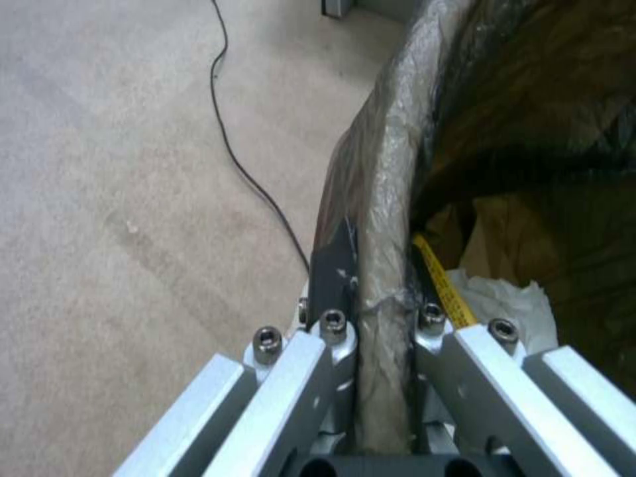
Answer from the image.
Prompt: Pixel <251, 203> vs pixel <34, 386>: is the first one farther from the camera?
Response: yes

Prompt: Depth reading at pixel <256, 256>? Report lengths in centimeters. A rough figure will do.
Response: 56

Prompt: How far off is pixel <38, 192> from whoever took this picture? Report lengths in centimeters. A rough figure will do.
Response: 64

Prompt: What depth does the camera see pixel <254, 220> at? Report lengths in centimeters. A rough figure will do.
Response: 60

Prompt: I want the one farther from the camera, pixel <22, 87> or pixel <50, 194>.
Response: pixel <22, 87>

